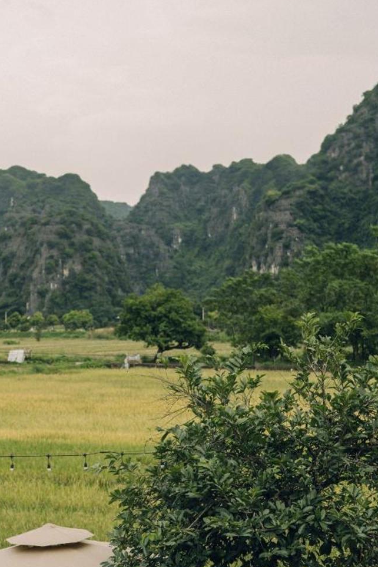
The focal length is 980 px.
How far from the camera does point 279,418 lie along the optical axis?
8589 mm

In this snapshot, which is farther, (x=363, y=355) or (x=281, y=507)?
(x=363, y=355)

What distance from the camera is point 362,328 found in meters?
62.3

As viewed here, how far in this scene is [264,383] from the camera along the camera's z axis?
183ft

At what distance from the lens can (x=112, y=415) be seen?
39.9m

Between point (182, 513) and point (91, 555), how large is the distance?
3187 millimetres

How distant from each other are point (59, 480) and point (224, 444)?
55.6ft

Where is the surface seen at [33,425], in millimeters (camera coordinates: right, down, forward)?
(-5829, 5365, 36232)

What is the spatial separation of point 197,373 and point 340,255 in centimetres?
6883

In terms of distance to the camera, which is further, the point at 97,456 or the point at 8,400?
the point at 8,400

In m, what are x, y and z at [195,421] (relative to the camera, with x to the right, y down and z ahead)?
(0.06, 1.30, 9.13)

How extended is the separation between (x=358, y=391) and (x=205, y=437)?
1.40m

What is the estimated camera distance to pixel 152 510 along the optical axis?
8.75 m

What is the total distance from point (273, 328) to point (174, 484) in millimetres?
65256

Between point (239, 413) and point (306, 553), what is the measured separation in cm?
132

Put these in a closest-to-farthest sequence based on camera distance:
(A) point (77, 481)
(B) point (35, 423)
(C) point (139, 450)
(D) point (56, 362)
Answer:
(A) point (77, 481) < (C) point (139, 450) < (B) point (35, 423) < (D) point (56, 362)

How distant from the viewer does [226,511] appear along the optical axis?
7950 mm

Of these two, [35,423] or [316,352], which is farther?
[35,423]

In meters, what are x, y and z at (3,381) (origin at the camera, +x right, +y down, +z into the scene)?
(-11.53, 6.11, 59.89)

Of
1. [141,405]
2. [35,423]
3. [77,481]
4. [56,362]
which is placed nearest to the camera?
[77,481]

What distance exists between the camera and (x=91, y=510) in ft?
68.1

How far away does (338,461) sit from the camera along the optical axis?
8.30 meters

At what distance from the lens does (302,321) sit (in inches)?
355
